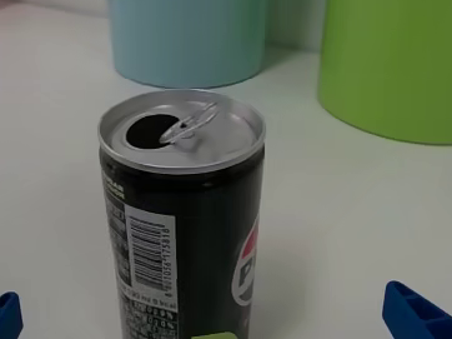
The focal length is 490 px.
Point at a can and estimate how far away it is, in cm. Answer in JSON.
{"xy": [181, 240], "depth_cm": 14.3}
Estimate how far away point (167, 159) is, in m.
0.139
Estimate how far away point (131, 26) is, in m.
0.417
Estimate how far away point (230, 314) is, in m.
0.169
